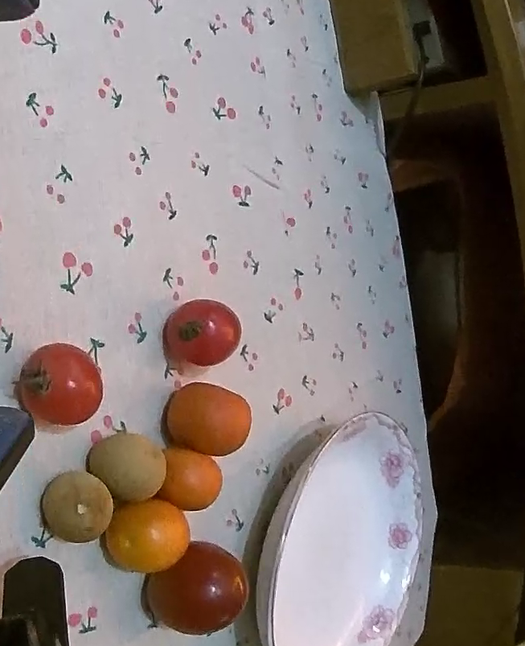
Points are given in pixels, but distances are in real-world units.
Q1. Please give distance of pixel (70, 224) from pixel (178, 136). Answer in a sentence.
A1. I'd say 0.077 m.

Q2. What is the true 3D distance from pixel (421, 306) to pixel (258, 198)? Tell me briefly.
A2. About 0.279 m.

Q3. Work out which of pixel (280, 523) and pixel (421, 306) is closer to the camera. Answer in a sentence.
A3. Pixel (280, 523) is nearer the lens.

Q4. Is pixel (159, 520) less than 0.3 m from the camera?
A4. Yes

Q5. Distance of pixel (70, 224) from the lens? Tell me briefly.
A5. About 0.212 m.

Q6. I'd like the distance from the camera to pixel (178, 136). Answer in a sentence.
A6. I'd estimate 0.261 m.

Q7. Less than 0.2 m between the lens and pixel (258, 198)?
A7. No

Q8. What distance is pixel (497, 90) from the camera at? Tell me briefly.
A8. 0.397 m from the camera.

